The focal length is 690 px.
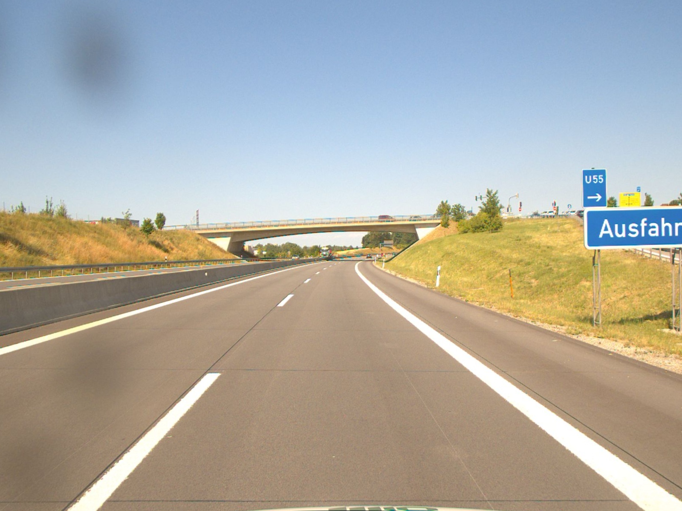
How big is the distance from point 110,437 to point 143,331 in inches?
314

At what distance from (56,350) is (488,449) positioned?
7698 millimetres

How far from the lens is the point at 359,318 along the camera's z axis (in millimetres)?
16526

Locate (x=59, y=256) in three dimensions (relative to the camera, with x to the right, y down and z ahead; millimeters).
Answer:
(-25691, 113, 62961)

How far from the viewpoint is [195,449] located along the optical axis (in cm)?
548

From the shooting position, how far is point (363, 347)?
37.0 feet

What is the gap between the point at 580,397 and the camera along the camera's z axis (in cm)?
754

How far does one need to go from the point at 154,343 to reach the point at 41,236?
196 feet

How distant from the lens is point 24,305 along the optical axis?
46.6 feet

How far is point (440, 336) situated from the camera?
1337 cm

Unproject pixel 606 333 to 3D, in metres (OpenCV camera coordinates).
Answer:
(5.25, 1.48, 13.56)

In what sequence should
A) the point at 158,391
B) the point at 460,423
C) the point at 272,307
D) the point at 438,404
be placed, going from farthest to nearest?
the point at 272,307 > the point at 158,391 > the point at 438,404 > the point at 460,423

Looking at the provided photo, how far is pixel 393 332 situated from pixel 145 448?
8.70 metres

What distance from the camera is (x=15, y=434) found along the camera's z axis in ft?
19.2

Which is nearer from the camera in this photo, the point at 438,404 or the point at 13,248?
the point at 438,404

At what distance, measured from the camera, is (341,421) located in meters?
6.35

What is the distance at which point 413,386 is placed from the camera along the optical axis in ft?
26.3

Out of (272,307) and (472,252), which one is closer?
(272,307)

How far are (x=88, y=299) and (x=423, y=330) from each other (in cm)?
905

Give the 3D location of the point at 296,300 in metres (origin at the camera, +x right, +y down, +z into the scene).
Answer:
(-1.46, 1.43, 22.97)

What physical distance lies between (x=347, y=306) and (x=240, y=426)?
14058 mm

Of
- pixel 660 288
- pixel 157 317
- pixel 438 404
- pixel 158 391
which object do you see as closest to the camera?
pixel 438 404

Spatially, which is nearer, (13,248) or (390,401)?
(390,401)
